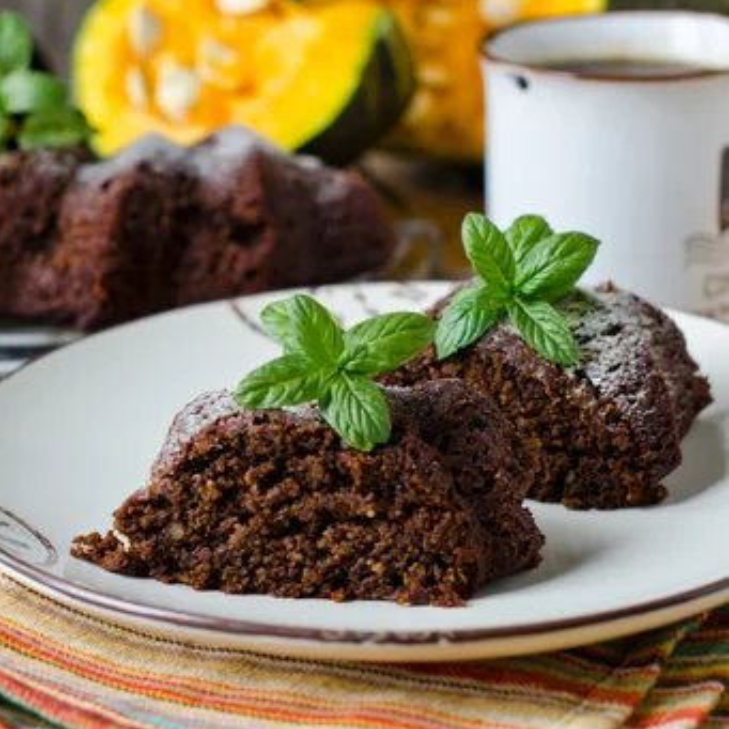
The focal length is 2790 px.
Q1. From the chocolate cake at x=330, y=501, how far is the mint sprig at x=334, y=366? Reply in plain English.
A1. It comes to 30 mm.

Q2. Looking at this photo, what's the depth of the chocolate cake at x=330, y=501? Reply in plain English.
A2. About 607 mm.

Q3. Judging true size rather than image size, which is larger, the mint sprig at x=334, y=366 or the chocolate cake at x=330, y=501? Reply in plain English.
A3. The chocolate cake, by longest dimension.

